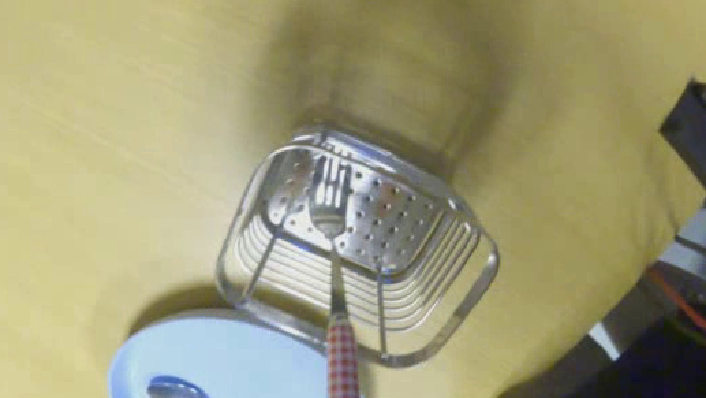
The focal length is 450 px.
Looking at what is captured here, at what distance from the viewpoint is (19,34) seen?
234 mm

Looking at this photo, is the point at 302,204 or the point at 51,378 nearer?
the point at 302,204

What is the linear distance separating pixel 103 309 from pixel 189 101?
0.185 metres

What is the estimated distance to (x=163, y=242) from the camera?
10.69 inches

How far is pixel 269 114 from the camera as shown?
254mm

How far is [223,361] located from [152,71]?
0.230 meters

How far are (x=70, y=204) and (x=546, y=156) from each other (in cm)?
31.1

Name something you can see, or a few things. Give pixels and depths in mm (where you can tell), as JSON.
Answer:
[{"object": "blue plate", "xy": [238, 369], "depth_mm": 287}, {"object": "wire cutlery holder", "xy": [429, 293]}, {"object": "fork", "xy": [343, 369]}, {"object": "round wooden table", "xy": [185, 54], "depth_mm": 244}]

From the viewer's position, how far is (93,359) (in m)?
0.296

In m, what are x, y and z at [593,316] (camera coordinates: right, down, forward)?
(0.176, 0.085, 0.278)

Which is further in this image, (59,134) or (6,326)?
(6,326)

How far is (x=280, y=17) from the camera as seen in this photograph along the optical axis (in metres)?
0.240

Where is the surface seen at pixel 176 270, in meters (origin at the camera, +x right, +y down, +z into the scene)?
(-0.116, 0.051, 0.276)

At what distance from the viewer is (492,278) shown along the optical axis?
0.900 ft

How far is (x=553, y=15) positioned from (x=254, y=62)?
0.183 m

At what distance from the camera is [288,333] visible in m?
0.264

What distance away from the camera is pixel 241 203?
0.870ft
